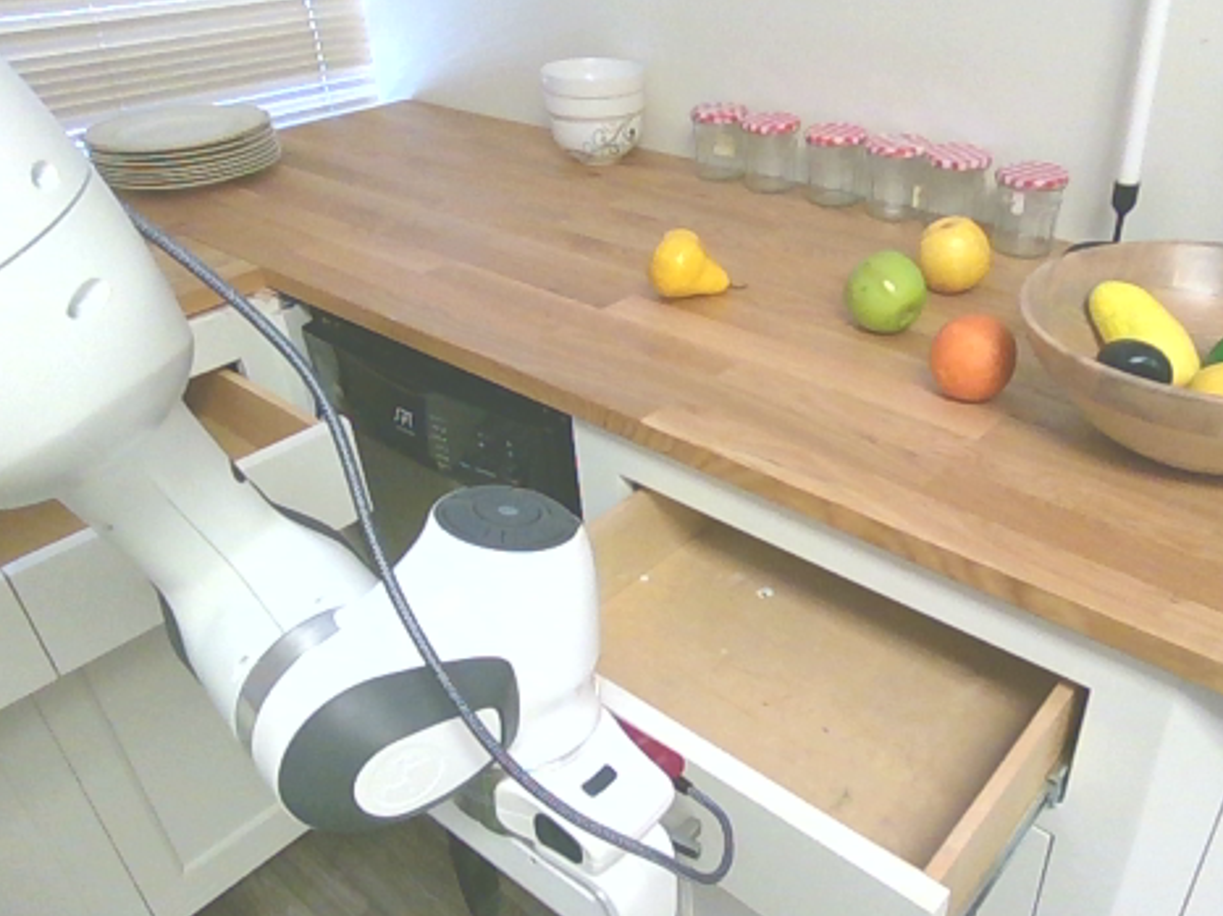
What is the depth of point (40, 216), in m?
0.28
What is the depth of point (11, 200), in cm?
27.4
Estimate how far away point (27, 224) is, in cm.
27.8
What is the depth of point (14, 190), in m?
0.28
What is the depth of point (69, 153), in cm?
29.9
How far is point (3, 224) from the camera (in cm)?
27.2
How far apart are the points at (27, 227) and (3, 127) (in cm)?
2.7
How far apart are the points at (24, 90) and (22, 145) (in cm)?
2.4
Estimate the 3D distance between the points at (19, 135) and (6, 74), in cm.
2.1
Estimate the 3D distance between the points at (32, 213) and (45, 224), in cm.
0.4
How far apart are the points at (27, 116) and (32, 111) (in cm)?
0.5
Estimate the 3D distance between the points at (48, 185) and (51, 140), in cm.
1.6
